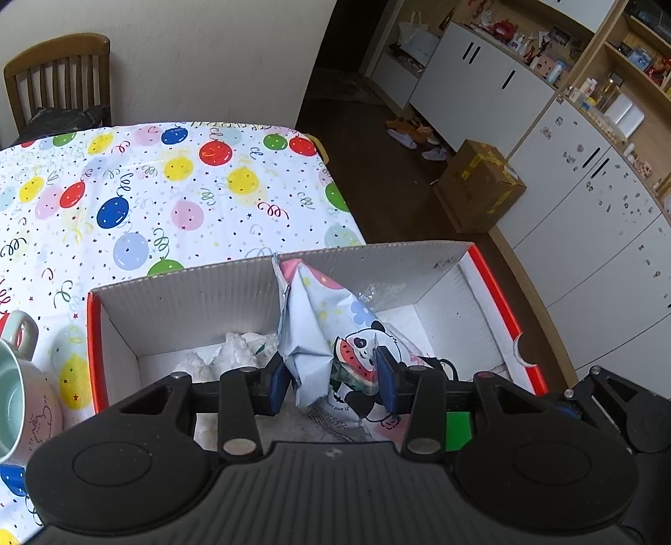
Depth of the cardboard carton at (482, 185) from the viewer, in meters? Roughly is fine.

1.39

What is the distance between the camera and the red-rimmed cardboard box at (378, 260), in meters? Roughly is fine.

0.21

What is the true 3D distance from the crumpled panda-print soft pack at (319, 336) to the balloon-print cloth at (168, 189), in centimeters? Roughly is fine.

27

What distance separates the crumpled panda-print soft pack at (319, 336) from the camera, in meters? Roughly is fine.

0.12

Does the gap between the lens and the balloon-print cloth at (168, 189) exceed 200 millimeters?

yes

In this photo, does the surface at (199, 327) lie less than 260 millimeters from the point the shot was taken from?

yes

